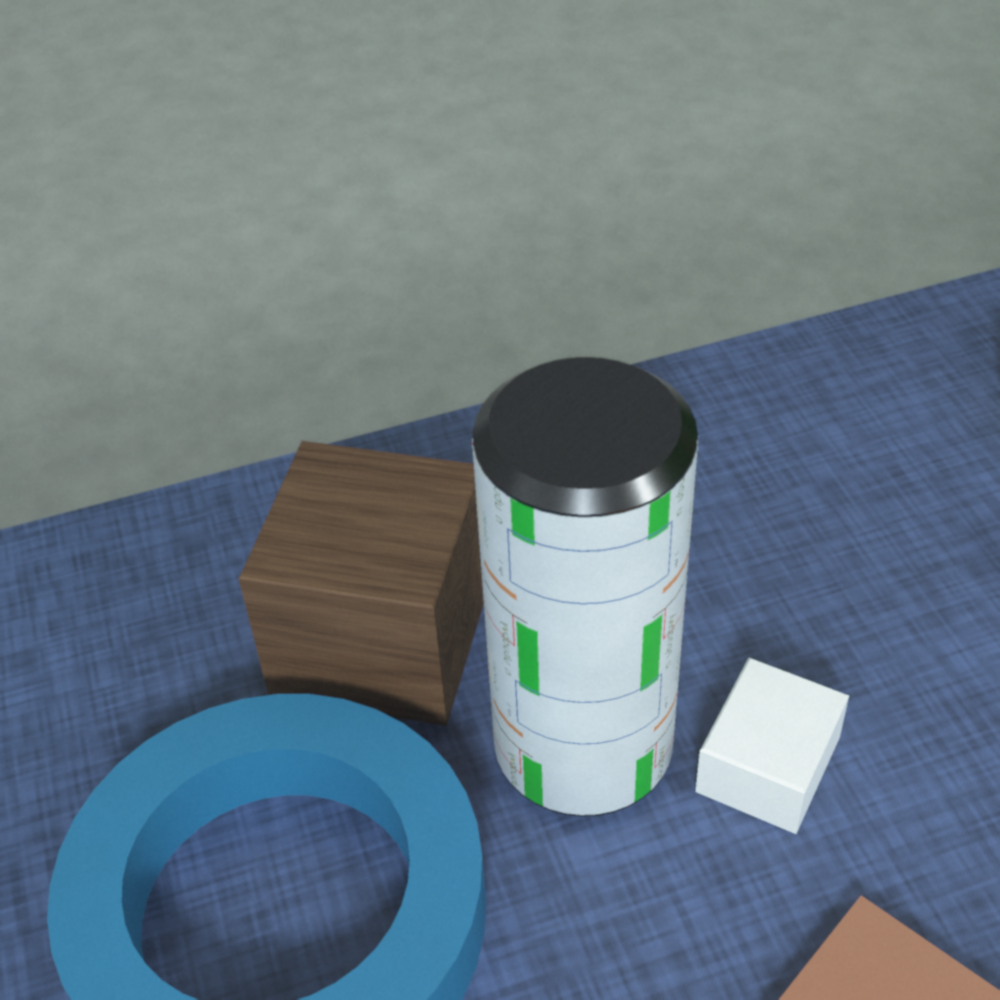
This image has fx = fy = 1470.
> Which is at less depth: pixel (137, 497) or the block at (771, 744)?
the block at (771, 744)
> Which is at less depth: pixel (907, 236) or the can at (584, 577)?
the can at (584, 577)
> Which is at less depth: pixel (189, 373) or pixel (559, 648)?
pixel (559, 648)
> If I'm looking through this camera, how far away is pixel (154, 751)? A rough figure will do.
approximately 41cm
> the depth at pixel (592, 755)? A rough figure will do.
approximately 40cm
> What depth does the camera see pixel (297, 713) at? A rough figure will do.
approximately 42cm
